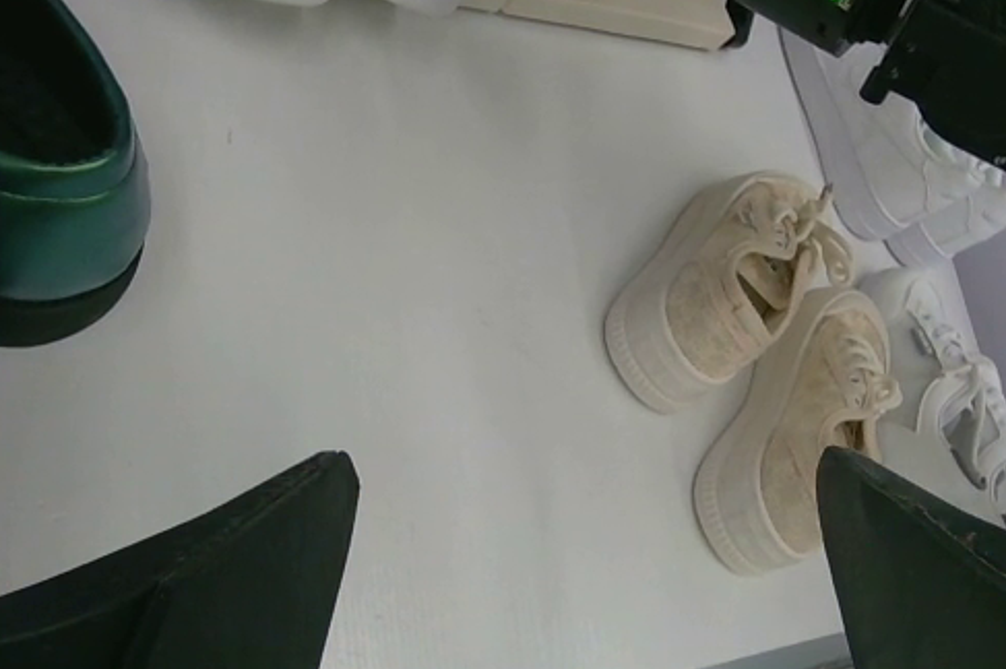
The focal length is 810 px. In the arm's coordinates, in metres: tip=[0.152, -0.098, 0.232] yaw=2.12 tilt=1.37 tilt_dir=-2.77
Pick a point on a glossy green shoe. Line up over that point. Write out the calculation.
Glossy green shoe: pixel (23, 139)
Where the gripper would land: (220, 607)
Error right in the image ≈ -0.106 m
Error up in the image ≈ 0.146 m
Image right, in the arm's axes = (cos(yaw), sin(yaw)) = (cos(2.12), sin(2.12)) = (-0.522, 0.853)
Image up, in the arm's axes = (-sin(yaw), cos(yaw)) = (-0.853, -0.522)
Move = error right × image right + error up × image up = -0.106 × (-0.522, 0.853) + 0.146 × (-0.853, -0.522) = (-0.069, -0.167) m
Goal = tip + move = (0.152, -0.098) + (-0.069, -0.167) = (0.083, -0.265) m
Length of the move = √((-0.069)² + (-0.167)²) = 0.181 m
Already lined up (within 0.02 m)? 0.181 ≥ 0.02, so no
